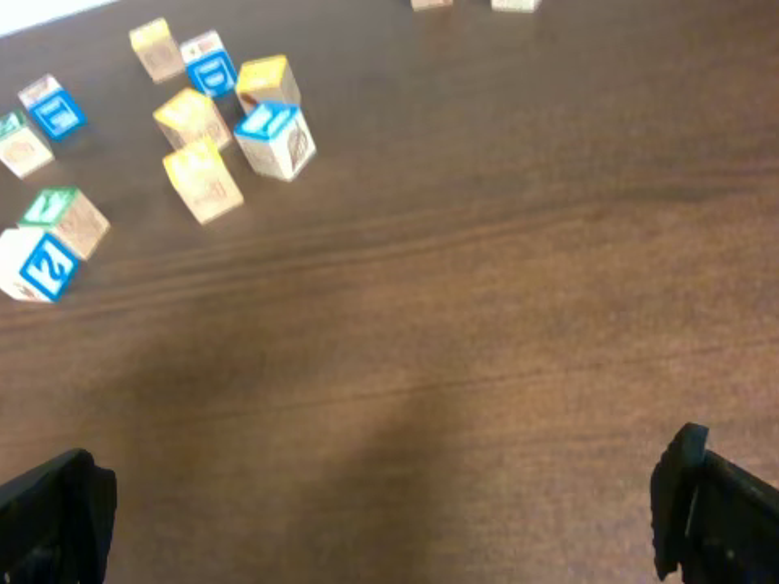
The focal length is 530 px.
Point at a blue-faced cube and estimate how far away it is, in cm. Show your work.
Location: (47, 103)
Edge pixels: (36, 120), (69, 96)
Apparent size = √((69 − 36)² + (120 − 96)²) = 41 px
Real size ≈ 3.0 cm
Depth = focal length × real size / apparent size = 530 × 3.0 / 41 = 38.8 cm
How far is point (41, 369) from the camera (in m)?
0.28
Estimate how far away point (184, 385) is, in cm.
24.8
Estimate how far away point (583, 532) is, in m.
0.17
